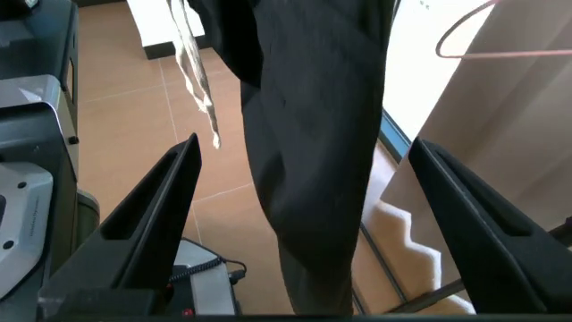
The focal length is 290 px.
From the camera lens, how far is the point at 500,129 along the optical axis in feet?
2.132

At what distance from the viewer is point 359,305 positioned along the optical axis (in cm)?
100.9

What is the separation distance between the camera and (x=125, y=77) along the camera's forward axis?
1637 millimetres

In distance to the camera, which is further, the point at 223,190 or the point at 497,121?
the point at 223,190

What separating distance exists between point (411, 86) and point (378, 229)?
0.634m

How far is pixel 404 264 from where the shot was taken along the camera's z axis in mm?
1100

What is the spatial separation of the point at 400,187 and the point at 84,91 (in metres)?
1.670

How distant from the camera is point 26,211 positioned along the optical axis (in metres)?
0.260

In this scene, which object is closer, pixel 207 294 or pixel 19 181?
pixel 19 181

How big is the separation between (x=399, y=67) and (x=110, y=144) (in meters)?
1.388

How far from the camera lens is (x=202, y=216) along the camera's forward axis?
46.78 inches

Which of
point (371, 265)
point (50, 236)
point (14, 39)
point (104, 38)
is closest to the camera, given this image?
point (50, 236)

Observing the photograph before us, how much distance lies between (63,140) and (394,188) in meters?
1.101

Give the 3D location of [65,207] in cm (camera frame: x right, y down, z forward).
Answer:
(-22.7, 4.8, 29.8)

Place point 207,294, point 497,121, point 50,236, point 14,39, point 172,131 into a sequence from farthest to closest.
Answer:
point 172,131 > point 207,294 > point 497,121 > point 14,39 > point 50,236

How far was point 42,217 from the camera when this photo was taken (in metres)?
0.265

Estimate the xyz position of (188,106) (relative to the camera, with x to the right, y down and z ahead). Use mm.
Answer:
(-507, -294, 1530)

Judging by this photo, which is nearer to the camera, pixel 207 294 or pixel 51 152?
pixel 51 152

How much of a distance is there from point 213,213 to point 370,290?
0.676 metres

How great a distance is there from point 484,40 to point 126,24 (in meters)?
2.124

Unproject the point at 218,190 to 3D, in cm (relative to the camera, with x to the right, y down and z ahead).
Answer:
(-28.4, 12.1, 126.2)

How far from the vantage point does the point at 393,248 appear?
1133 mm

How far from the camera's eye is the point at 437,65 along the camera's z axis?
1.080m
